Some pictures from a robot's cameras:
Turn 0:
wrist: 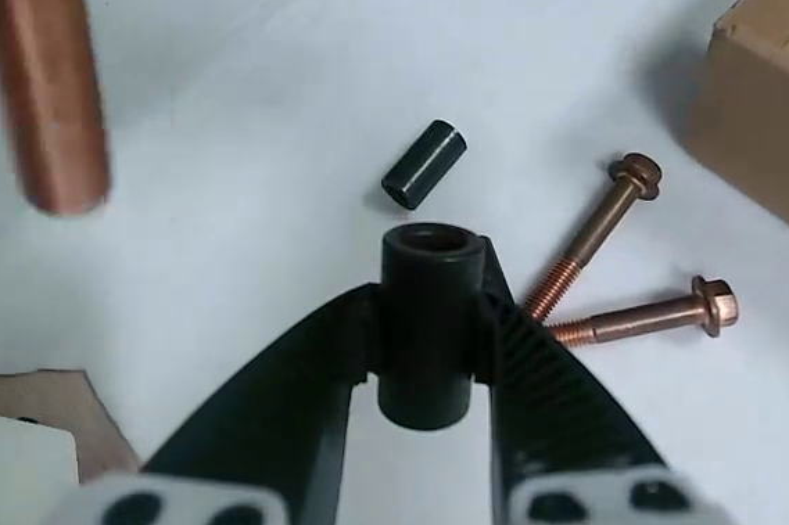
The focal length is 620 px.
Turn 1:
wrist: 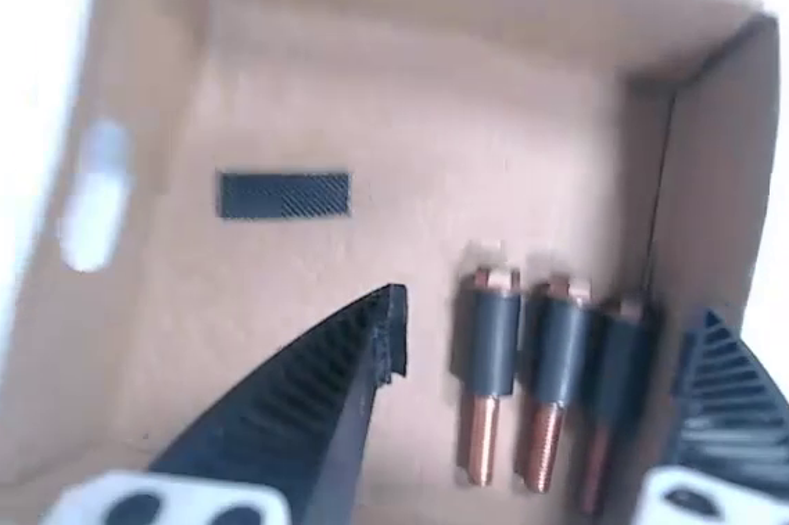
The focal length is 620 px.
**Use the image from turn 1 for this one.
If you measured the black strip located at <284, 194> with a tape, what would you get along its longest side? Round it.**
5 centimetres

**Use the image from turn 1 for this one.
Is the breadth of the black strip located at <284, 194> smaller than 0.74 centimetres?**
No

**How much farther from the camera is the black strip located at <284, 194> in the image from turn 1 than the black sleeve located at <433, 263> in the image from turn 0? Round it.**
12 centimetres

